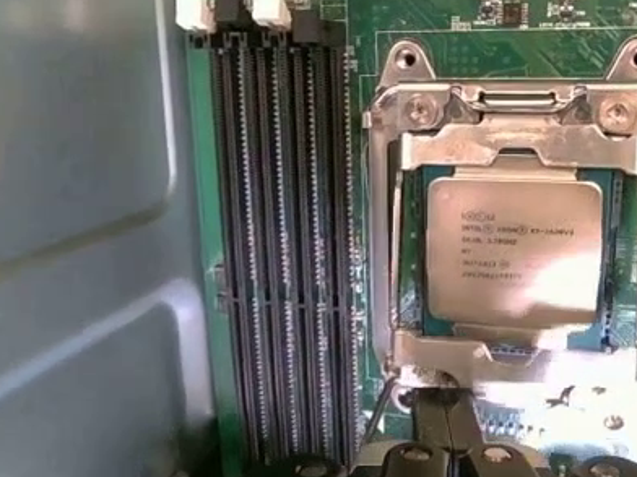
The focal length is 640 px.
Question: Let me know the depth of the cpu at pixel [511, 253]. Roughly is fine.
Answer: 16 cm

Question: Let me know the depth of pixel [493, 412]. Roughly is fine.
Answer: 18 cm

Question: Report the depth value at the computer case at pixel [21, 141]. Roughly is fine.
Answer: 14 cm

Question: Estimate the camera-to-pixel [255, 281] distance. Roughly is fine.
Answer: 19 cm

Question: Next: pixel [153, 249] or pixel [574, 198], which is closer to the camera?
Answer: Pixel [574, 198]

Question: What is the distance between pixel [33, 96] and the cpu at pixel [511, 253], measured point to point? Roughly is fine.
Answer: 11 cm

